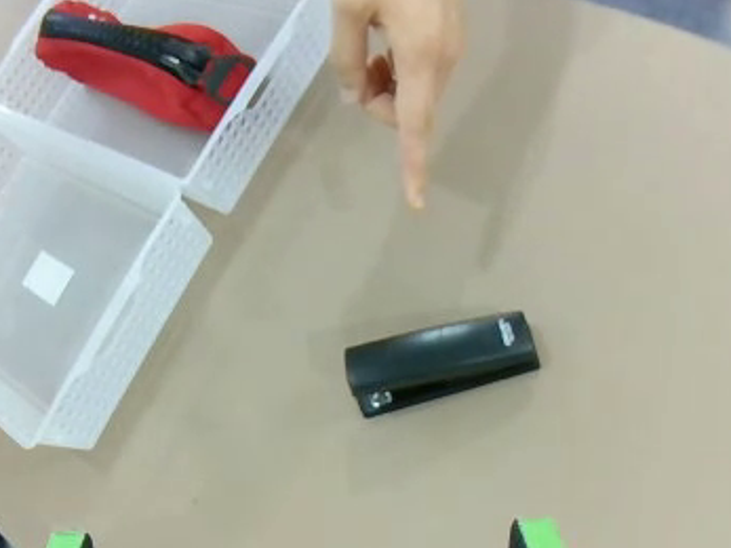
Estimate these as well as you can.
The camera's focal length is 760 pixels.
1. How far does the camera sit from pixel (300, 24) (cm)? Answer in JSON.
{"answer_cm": 55.9}
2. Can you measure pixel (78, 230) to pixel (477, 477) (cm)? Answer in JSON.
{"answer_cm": 40.1}
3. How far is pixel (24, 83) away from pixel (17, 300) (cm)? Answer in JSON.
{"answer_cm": 21.6}
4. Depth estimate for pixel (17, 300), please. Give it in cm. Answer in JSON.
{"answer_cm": 63.0}
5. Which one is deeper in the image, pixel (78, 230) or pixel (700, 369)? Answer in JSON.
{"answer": "pixel (78, 230)"}
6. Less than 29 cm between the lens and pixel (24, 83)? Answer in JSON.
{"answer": false}
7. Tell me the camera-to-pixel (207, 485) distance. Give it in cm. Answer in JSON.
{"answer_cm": 51.1}
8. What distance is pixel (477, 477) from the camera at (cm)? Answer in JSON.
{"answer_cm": 46.0}
